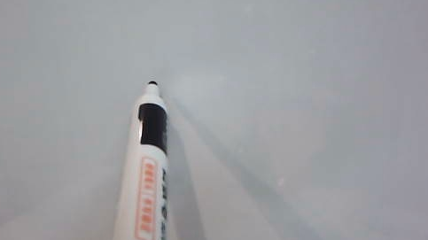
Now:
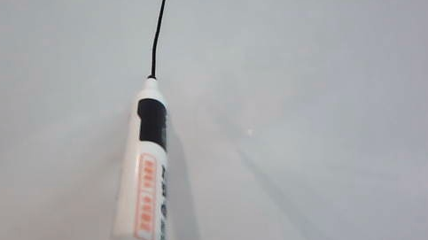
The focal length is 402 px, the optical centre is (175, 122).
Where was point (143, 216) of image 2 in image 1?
moved
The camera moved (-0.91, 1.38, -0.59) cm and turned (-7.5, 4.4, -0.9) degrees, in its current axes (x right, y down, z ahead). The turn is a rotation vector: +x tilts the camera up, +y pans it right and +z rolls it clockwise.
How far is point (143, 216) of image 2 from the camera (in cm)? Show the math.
Match in image 1: it moved, so can't triangulate
Estimated depth ≈ 10.2 cm
